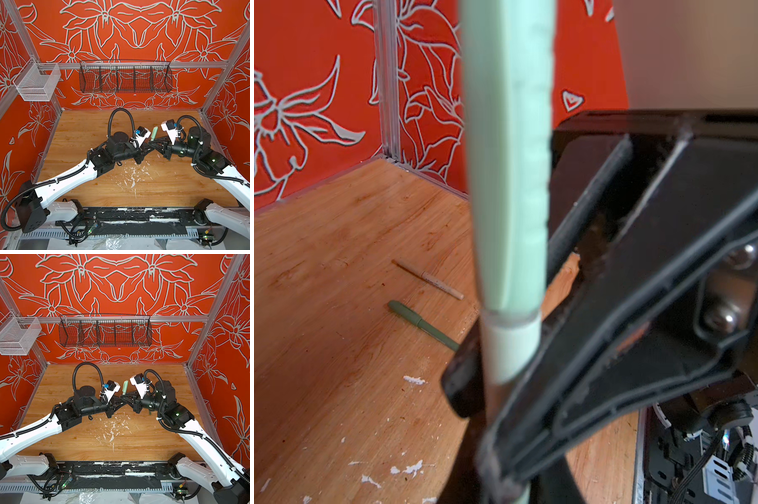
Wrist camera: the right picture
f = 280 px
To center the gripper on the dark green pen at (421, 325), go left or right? left
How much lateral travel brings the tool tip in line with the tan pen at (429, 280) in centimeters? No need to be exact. 12 to the left
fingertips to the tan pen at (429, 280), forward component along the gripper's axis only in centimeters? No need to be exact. 35
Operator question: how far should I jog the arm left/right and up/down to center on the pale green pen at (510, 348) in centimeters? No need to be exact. 0 to the right, 5 up
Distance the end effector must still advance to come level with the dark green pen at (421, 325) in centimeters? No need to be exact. 27
